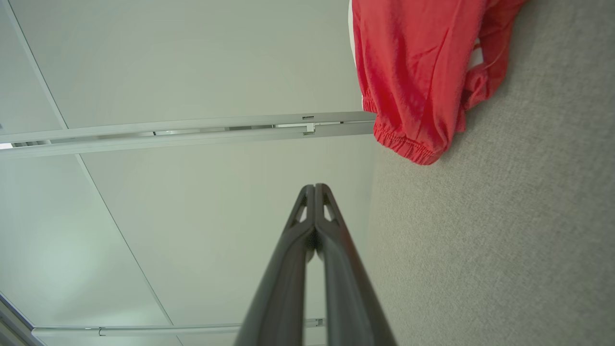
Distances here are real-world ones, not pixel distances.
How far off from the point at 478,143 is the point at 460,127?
0.021 m

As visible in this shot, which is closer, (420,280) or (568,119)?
(568,119)

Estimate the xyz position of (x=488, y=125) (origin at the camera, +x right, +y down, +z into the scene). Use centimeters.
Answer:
(12.0, -3.1, 15.5)

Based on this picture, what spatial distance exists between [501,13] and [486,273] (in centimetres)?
16.0

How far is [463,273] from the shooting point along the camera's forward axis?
0.601 ft

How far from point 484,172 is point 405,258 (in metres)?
0.162

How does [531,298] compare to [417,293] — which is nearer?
[531,298]

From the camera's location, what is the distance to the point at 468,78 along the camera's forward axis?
132 mm

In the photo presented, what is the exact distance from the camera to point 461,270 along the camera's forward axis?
0.607 feet

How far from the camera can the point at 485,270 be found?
0.527 feet

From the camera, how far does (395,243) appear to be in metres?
0.313

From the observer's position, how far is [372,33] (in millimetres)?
159

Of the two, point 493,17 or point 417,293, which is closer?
point 493,17

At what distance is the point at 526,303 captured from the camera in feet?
0.432

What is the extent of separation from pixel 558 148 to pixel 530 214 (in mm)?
39

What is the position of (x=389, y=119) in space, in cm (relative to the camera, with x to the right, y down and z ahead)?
(6.1, -3.9, 17.7)

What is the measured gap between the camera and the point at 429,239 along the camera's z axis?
0.747 ft
